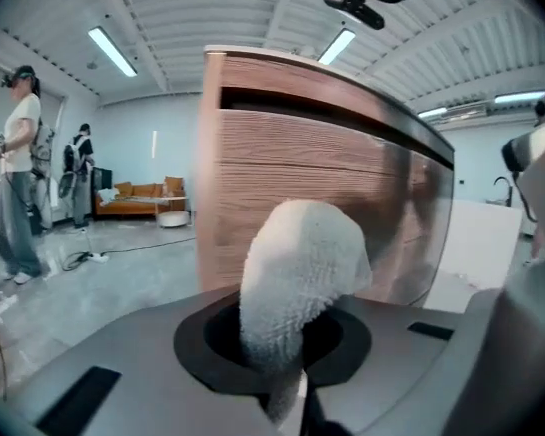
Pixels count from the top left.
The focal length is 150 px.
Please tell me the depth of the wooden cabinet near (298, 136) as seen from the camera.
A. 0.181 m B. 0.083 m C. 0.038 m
A

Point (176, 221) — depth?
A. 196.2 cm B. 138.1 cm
A

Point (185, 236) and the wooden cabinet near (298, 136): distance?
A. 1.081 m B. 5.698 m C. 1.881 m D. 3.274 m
C

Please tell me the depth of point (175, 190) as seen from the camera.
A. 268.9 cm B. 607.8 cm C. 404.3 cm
A

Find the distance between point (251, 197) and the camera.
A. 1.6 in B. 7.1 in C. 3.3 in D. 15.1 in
B

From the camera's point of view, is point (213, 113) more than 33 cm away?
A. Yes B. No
B

